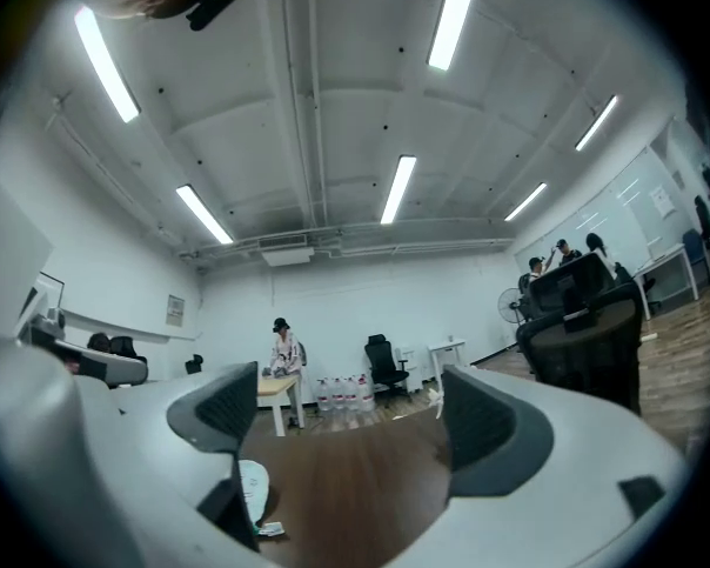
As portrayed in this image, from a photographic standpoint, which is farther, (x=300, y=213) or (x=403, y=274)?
(x=403, y=274)

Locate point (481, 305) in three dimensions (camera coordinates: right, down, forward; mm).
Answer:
(3126, 527, 3903)

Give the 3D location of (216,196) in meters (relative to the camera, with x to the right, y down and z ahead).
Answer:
(-2.249, -1.430, 2.268)

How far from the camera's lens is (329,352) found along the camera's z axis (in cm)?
327.5

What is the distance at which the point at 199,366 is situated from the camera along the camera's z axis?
2448 mm

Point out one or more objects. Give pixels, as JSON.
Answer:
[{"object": "pouch", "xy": [249, 487]}]

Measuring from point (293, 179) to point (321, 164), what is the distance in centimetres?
47.7

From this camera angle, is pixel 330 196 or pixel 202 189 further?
pixel 330 196

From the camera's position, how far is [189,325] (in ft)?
9.433

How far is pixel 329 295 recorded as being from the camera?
3.674 m

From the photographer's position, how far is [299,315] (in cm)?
347.1

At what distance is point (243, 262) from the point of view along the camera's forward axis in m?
3.732

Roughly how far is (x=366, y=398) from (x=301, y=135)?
372.7 cm

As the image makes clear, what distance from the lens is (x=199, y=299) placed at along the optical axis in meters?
3.307

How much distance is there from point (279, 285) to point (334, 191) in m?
2.237

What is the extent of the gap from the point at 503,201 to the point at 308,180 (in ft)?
16.578

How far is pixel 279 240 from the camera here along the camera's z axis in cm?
305.4

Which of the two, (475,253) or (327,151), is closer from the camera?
(327,151)
